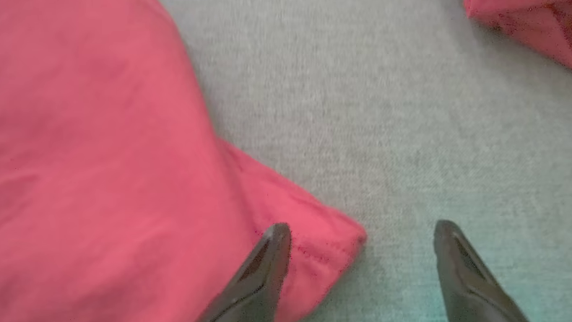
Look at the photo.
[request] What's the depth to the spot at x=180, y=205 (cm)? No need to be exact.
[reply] About 12 centimetres from the camera.
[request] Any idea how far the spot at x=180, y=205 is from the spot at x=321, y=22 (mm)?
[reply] Roughly 127 millimetres.
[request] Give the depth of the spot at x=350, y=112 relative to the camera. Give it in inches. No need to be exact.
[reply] I'd say 6 inches.
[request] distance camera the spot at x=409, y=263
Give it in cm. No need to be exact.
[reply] Maybe 11 centimetres.
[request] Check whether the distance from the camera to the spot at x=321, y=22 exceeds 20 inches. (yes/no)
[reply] no
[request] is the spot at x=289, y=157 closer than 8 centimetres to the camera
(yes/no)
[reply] no
